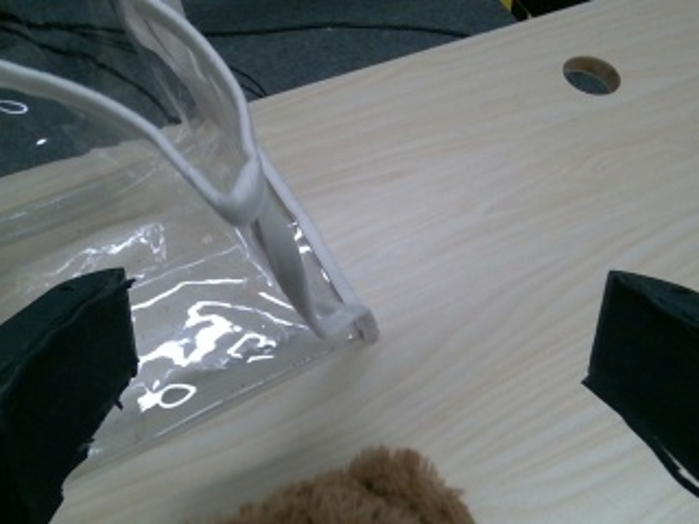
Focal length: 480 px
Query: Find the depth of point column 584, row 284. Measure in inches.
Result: 13.2 in
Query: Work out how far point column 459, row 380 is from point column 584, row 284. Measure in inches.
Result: 4.6 in
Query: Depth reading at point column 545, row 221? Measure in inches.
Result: 14.1 in
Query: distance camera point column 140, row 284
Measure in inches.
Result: 12.2 in
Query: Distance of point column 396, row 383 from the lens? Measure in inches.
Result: 11.6 in
